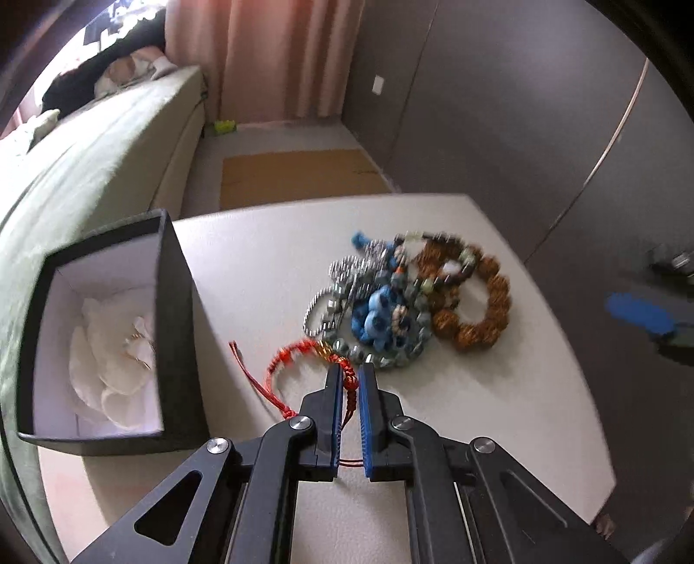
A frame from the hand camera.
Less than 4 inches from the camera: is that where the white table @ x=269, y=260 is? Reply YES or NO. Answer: NO.
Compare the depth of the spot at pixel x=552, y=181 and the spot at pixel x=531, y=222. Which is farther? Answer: The spot at pixel x=531, y=222.
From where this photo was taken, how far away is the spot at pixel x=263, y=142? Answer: 45 inches.
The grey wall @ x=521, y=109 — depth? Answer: 17 inches.
